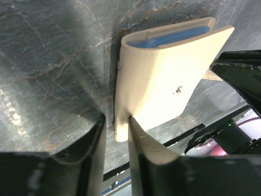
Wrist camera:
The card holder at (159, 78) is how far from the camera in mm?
114 mm or so.
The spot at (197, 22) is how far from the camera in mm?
120 mm or so.
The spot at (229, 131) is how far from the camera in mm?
418 mm or so.
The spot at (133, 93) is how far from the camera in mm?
122 mm or so.
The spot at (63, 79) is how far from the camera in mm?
96 mm or so.
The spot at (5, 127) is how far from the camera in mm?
98 mm or so.
